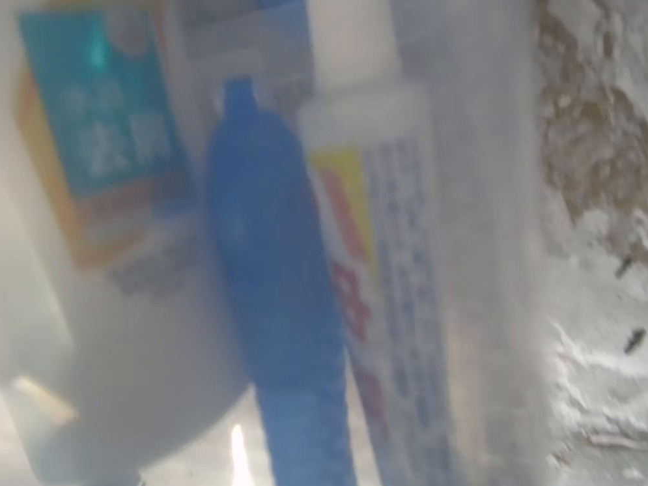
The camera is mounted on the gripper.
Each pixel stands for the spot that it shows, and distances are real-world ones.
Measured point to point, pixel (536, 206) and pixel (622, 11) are 4.6 centimetres apart.
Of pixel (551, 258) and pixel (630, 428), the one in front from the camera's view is pixel (551, 258).
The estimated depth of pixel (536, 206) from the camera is 12.2 centimetres.
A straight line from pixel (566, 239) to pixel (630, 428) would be 8.5 centimetres long.
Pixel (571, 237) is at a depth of 12.4 centimetres.
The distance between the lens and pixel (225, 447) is 13.3 centimetres.
